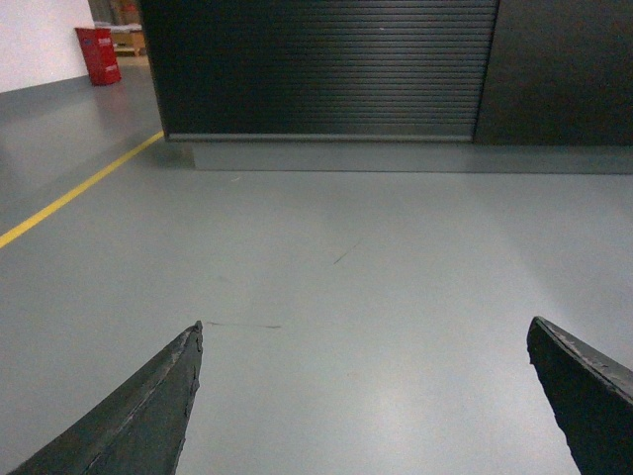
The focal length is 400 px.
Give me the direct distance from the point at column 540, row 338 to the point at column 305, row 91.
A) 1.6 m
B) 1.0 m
A
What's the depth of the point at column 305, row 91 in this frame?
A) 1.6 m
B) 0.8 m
A
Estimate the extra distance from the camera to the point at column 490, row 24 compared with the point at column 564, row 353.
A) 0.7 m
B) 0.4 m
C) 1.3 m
C
